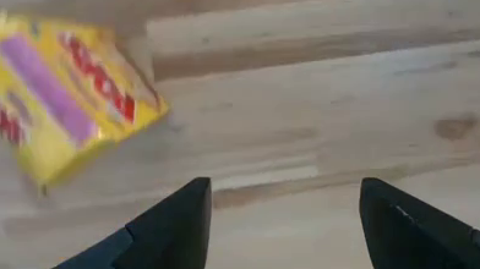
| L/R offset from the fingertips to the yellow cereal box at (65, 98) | 9.3 centimetres to the left |
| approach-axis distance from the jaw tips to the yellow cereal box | 7.1 centimetres |
